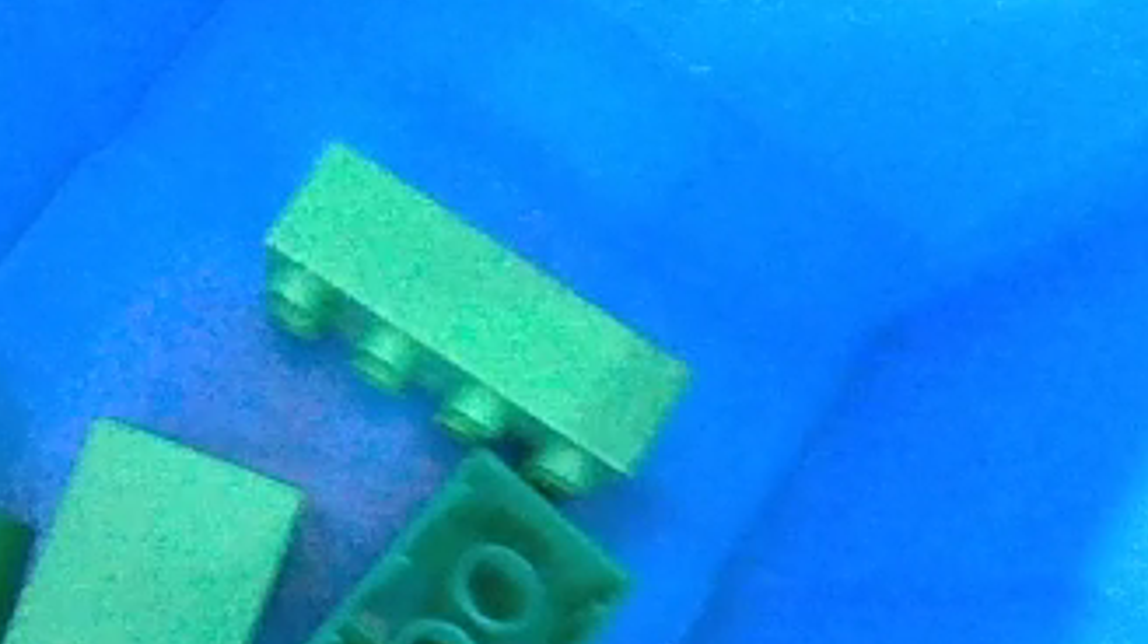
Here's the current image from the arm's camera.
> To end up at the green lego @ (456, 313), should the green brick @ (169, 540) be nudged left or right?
right
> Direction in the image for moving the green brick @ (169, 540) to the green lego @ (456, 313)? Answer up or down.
up
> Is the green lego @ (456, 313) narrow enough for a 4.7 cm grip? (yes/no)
yes
